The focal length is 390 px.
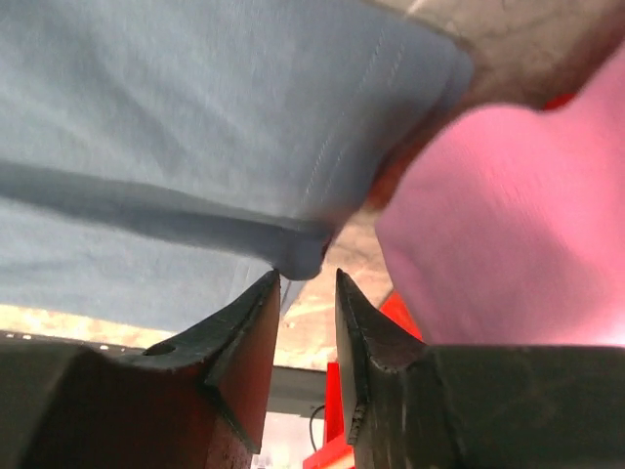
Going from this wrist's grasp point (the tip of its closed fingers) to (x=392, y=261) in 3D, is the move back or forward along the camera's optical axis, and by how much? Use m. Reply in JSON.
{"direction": "back", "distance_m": 0.033}

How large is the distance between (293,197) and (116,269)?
112mm

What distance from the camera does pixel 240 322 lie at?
0.093 meters

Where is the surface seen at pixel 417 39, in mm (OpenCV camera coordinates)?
(28, -55, 108)

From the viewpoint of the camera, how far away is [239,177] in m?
0.144

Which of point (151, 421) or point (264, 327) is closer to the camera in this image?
point (151, 421)

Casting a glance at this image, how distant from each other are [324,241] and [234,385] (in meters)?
0.109

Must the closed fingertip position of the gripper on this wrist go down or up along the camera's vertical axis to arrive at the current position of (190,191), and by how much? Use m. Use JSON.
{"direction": "up", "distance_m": 0.035}

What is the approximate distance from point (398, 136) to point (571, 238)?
0.220 ft

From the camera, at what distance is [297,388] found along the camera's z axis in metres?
0.345

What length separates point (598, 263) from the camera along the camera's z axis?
0.079 metres

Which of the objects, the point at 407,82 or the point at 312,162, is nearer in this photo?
the point at 407,82

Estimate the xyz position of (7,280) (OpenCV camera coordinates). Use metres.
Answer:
(-0.169, 0.026, 0.205)

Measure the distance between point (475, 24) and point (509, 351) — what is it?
0.106 metres

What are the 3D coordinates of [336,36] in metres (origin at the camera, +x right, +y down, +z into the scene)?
(0.005, -0.055, 0.108)

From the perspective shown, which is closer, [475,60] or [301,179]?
[475,60]

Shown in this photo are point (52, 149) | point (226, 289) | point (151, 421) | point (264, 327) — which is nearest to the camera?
point (151, 421)

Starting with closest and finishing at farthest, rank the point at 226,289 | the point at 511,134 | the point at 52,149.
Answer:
the point at 511,134
the point at 52,149
the point at 226,289

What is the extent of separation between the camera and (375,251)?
0.190 metres

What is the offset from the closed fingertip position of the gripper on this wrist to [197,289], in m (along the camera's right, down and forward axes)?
(-0.062, 0.013, 0.060)

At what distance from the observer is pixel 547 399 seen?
0.031 m

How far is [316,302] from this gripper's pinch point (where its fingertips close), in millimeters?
85

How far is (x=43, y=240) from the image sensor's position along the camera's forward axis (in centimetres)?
18.4

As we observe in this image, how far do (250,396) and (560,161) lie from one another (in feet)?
0.291

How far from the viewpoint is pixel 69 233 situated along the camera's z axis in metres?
0.177

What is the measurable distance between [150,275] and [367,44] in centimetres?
15.8

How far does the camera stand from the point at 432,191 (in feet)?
0.321
